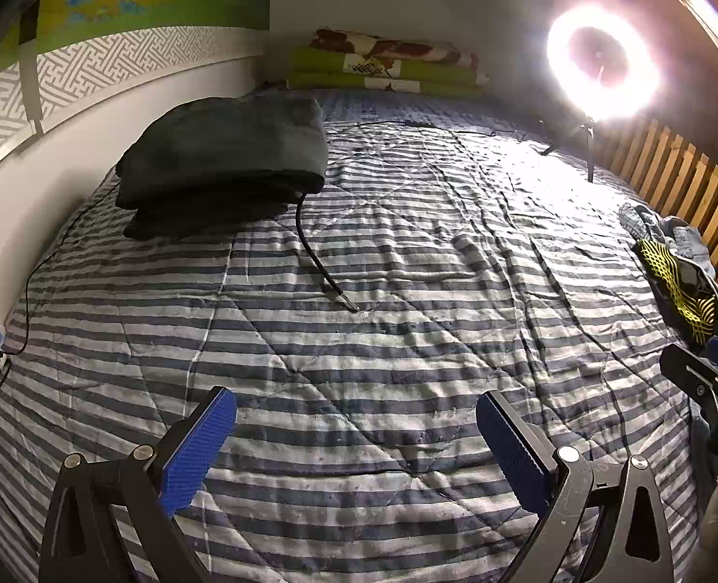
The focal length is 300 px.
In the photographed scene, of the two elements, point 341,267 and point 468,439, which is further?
point 341,267

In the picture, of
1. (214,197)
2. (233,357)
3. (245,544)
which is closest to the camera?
(245,544)

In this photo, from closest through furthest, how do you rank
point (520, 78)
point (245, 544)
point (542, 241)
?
point (245, 544), point (542, 241), point (520, 78)

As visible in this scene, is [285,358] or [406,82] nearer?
[285,358]

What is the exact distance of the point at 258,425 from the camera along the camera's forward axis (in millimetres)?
169

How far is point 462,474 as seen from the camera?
0.491ft

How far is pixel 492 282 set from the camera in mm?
253

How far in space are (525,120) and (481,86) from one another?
28.1cm

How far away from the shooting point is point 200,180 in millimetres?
226

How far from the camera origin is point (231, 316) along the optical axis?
0.225 m

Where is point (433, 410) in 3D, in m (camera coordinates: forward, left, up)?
(0.179, -0.049, -0.078)

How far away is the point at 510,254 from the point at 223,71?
1.156 metres

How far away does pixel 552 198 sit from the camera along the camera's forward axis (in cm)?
39.5

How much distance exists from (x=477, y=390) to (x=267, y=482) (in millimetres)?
152

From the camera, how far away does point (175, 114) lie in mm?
296

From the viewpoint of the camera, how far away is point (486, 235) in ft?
0.981

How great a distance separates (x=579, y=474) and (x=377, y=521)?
12.7 centimetres

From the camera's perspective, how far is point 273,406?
17.8 cm

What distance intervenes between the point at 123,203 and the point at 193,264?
4.24 inches

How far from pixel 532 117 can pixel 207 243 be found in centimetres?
137.9

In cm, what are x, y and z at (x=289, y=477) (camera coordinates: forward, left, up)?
(14.8, 4.2, -11.1)

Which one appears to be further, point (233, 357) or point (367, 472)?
point (233, 357)

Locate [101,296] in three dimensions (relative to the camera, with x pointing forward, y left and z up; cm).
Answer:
(24.1, 29.3, -0.3)
